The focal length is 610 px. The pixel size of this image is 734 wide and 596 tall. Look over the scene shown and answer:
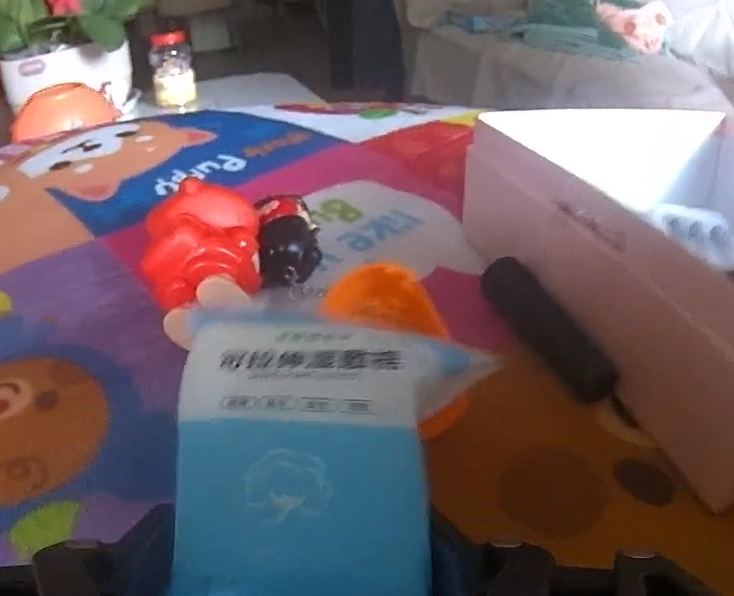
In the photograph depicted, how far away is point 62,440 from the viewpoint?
0.630ft

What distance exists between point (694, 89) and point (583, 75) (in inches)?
9.82

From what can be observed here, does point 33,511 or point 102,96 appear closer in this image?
point 33,511

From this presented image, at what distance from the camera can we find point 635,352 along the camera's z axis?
0.21 m

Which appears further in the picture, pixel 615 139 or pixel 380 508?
pixel 615 139

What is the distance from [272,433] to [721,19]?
173.2 centimetres

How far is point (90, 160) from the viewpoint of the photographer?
390 millimetres

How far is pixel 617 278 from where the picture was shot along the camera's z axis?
0.689 ft

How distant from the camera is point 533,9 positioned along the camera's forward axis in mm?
1478

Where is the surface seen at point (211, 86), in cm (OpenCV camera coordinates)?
(-32.0, -46.1, 121.8)

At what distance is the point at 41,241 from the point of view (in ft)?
0.99

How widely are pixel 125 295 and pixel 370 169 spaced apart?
18.9cm

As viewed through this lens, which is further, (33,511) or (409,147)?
(409,147)

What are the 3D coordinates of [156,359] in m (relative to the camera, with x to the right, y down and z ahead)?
(-0.085, 0.024, 0.235)

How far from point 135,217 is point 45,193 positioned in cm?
8.1

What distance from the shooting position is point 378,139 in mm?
434

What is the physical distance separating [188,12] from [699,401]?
3.87 meters

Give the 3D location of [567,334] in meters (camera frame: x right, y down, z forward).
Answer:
(0.079, 0.013, 0.230)

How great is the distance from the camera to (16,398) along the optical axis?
0.21 metres

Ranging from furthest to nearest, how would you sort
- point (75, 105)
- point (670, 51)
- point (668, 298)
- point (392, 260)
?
point (670, 51), point (75, 105), point (392, 260), point (668, 298)

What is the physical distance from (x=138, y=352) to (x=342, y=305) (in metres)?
0.10

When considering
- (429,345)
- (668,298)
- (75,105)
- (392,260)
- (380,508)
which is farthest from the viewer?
(75,105)

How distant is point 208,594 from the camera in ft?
0.35
